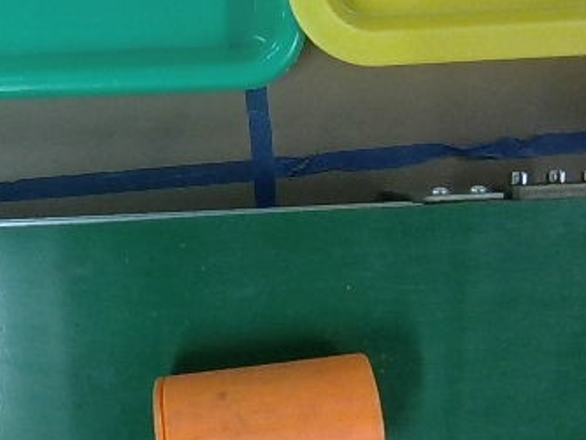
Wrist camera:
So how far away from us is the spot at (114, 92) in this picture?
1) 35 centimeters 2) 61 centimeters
1)
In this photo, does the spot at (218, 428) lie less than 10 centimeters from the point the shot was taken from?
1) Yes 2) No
2)
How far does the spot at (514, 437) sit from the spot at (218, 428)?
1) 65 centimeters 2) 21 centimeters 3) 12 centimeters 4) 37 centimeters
3)
